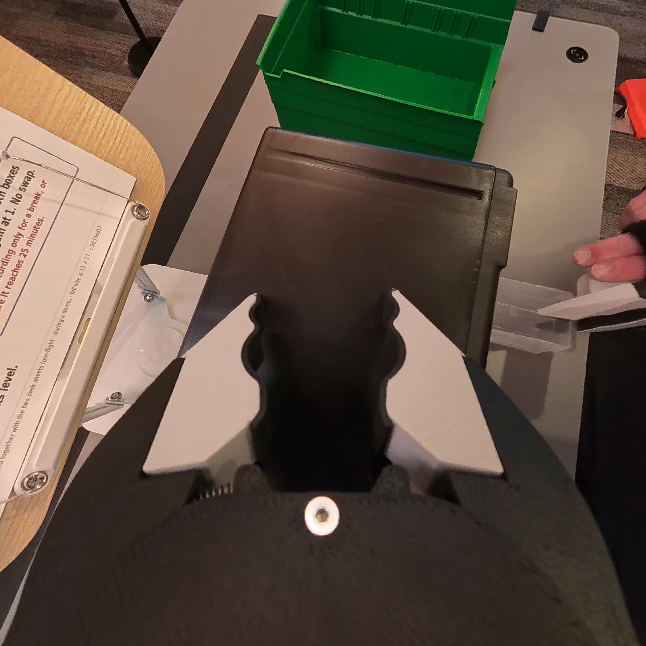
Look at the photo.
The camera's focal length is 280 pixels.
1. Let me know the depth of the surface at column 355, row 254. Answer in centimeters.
15.8
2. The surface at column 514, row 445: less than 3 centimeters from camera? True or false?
false
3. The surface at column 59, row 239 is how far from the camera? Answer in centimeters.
19.2
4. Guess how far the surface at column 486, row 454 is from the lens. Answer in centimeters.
6.3
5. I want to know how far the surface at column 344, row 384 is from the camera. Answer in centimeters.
14.1
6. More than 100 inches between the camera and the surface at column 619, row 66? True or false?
false
